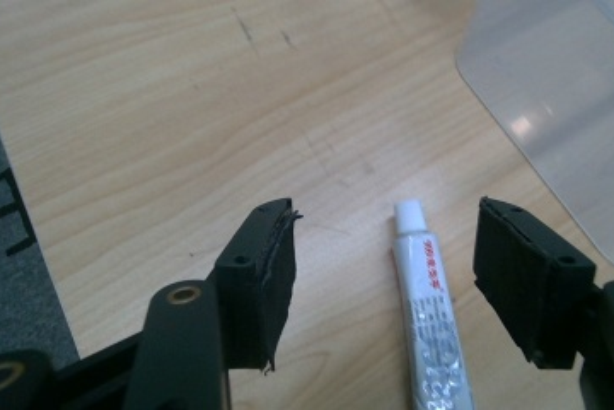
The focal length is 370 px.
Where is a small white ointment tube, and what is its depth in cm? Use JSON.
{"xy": [440, 381], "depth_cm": 15.3}
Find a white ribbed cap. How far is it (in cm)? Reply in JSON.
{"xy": [408, 209], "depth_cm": 18.0}
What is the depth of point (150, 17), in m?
0.227
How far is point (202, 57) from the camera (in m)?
0.220
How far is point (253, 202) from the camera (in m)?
0.193
